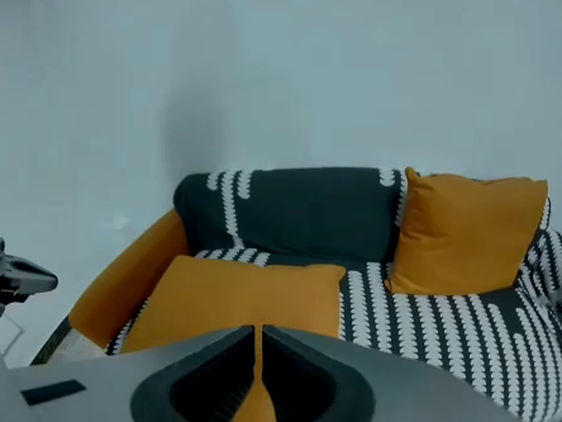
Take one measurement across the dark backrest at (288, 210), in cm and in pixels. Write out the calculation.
Physical size: about 29.4 cm
Edge pixels: (286, 253), (290, 168)
Size in the image = sqrt((290 - 286)^2 + (253 - 168)^2) = 85 px
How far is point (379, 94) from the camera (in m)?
0.396
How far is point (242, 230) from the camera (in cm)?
70.9
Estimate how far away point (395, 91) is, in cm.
37.4
